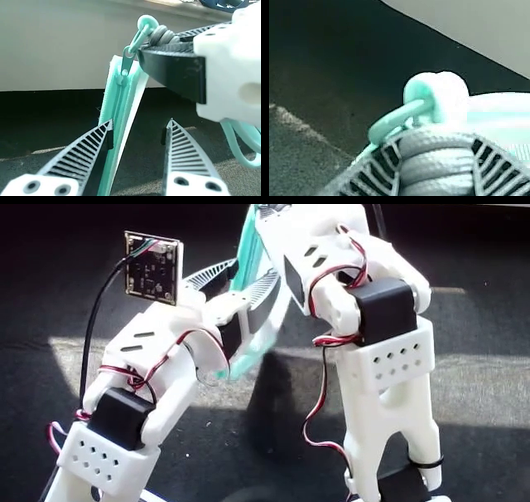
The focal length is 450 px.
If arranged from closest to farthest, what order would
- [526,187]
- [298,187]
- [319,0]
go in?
[526,187] < [298,187] < [319,0]

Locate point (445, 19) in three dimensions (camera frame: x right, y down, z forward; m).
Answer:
(0.052, -0.091, 0.517)

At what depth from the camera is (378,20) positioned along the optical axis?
1.816 feet

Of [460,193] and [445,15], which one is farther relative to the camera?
[445,15]

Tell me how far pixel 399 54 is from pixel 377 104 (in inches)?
2.95

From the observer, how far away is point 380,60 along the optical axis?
516mm

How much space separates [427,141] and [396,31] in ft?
1.45

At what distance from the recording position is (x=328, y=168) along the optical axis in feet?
1.42

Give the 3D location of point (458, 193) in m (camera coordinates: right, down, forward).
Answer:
(0.014, 0.022, 0.106)

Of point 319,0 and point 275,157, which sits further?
point 319,0

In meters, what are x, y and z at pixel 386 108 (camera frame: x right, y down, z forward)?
(-0.013, 0.011, 0.476)

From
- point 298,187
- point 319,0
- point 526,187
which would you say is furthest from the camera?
point 319,0

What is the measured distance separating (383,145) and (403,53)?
1.345ft

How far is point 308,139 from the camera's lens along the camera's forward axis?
44.9 cm

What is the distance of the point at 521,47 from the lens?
0.47 metres

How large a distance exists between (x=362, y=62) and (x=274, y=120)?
4.31 inches

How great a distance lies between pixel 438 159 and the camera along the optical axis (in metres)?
0.11

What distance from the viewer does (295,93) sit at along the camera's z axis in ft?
1.58

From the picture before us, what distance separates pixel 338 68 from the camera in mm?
504

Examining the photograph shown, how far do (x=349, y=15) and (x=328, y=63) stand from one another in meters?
0.08

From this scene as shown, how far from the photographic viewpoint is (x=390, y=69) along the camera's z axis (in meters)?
0.51
